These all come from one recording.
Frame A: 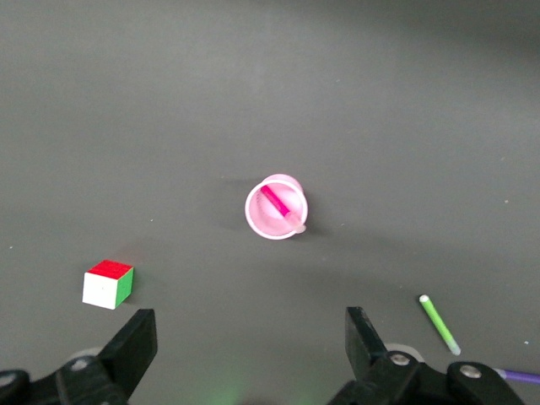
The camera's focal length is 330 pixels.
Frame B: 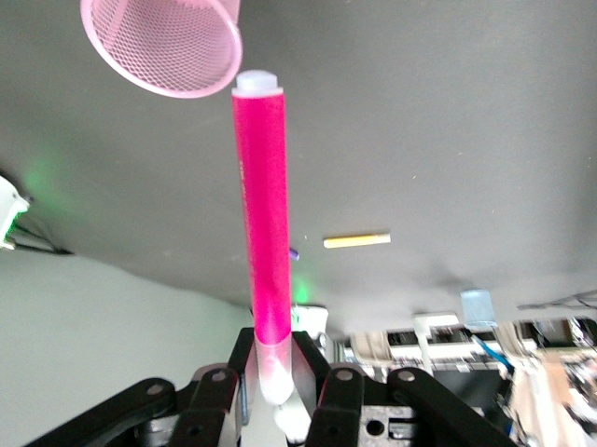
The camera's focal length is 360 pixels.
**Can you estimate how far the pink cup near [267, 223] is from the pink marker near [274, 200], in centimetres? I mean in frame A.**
~4.1 cm.

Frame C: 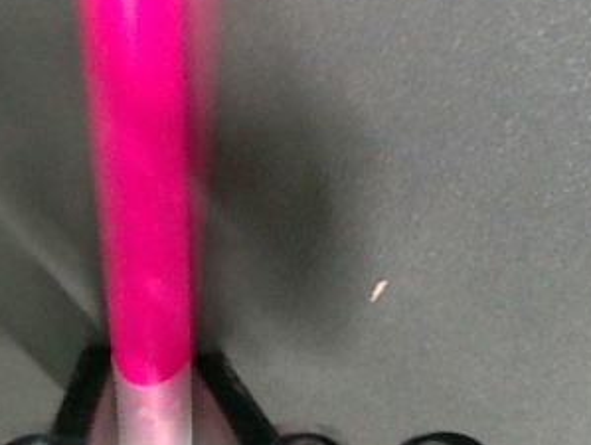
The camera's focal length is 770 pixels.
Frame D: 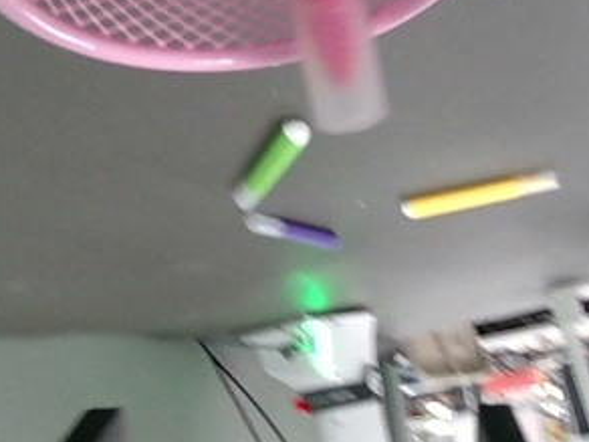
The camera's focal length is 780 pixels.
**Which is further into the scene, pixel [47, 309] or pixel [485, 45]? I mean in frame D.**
Pixel [47, 309].

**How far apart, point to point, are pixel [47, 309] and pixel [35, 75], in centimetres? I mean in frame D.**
~54.9 cm.

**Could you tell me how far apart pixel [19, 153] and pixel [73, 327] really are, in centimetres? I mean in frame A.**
~35.8 cm.

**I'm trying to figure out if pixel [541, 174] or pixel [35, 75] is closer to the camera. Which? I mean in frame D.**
Pixel [35, 75].

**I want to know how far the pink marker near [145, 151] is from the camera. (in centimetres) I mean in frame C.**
~11.9 cm.

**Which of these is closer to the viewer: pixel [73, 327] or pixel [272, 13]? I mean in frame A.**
Pixel [272, 13].

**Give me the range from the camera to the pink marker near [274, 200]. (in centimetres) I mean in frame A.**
~54.2 cm.

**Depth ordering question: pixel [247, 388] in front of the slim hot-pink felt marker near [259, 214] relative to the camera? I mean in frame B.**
No.

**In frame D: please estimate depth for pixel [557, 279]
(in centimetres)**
~126.2 cm.

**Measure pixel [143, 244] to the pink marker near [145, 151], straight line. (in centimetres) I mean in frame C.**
~1.7 cm.

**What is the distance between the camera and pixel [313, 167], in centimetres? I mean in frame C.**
~13.2 cm.

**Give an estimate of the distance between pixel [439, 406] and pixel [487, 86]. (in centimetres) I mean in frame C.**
~6.9 cm.

